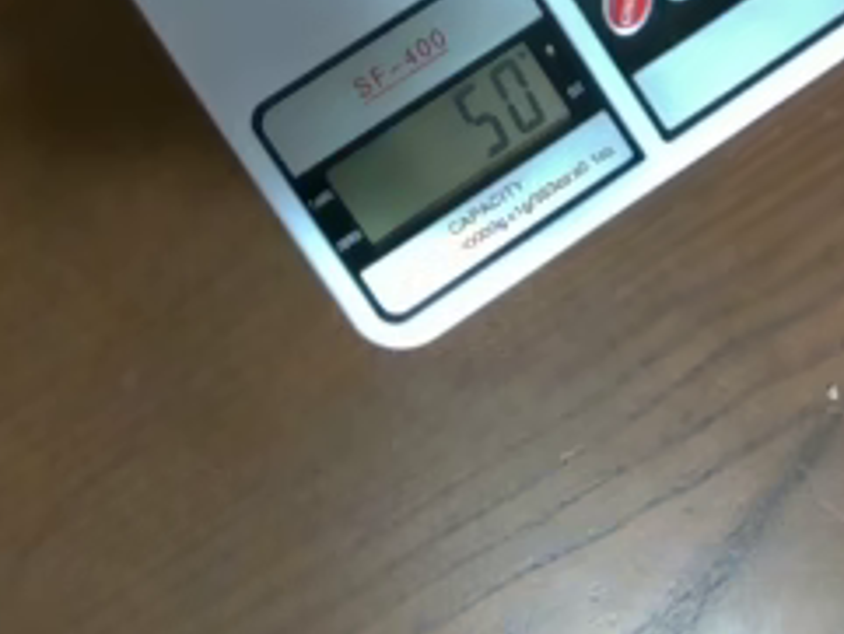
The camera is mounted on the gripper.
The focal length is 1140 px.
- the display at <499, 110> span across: 0.02 meters
